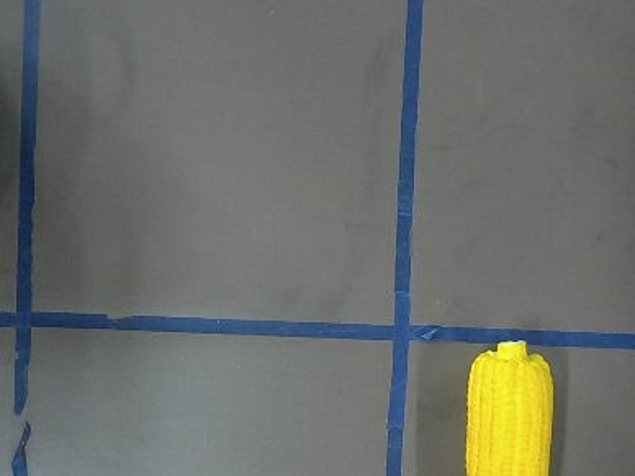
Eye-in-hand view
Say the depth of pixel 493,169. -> 478 mm
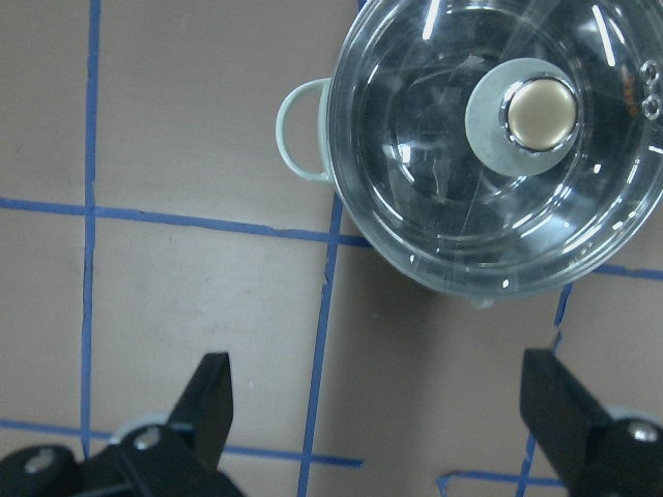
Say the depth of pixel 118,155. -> 453 mm
